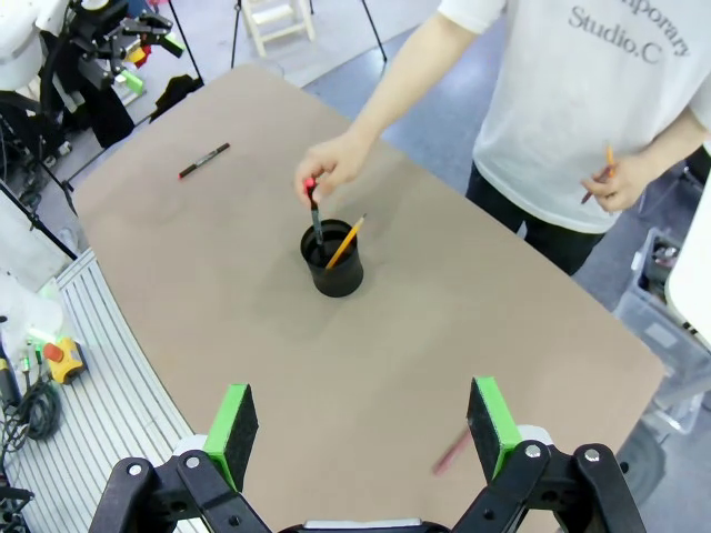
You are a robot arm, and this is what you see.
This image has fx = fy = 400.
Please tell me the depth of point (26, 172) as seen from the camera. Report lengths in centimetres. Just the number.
234.6

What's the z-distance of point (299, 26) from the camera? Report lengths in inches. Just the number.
99.2

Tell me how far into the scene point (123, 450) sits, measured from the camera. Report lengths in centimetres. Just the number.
67.8

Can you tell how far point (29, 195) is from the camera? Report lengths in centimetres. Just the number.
224.1

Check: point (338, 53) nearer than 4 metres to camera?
yes

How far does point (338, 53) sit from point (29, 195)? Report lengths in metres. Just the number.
2.502

